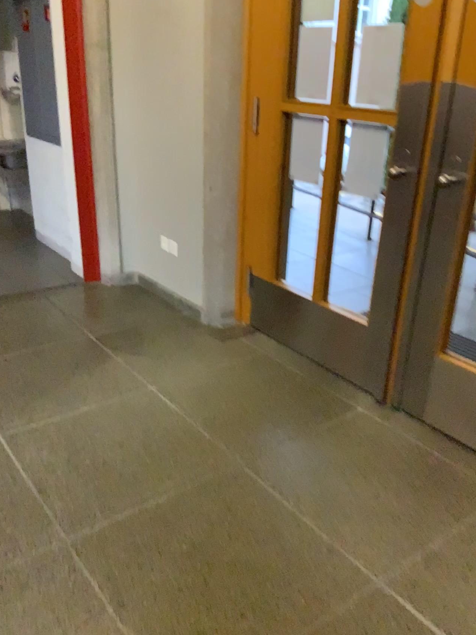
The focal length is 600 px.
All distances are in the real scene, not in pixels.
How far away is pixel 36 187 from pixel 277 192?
8.56ft

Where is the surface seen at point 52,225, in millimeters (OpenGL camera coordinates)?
(-1437, 709, -4676)

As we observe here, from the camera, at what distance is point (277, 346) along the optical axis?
3238 millimetres

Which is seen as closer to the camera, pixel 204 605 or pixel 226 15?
pixel 204 605

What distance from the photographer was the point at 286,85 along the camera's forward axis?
282 cm

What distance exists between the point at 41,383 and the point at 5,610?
1269 millimetres

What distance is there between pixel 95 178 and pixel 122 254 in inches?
20.9

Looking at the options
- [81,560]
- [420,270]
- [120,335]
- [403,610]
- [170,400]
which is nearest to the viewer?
[403,610]

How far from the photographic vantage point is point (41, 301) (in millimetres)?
3698

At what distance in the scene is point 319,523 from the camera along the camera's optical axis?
1960mm

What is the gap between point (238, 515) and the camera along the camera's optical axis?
6.53ft

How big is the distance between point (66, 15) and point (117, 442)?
2571 millimetres

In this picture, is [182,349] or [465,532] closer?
[465,532]

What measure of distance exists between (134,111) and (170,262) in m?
0.95

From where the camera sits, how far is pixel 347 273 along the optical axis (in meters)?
4.22

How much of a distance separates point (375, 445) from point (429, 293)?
64cm

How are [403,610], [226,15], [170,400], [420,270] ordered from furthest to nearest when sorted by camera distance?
[226,15]
[170,400]
[420,270]
[403,610]

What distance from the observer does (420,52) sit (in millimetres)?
2174

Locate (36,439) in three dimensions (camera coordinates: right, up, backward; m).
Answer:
(-0.79, -0.48, -2.36)

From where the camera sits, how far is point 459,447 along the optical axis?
2.38 m

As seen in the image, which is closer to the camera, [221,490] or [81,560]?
[81,560]

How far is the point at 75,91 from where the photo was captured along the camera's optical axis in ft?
11.9

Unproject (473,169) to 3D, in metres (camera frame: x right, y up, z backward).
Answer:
(0.84, 0.53, -2.13)
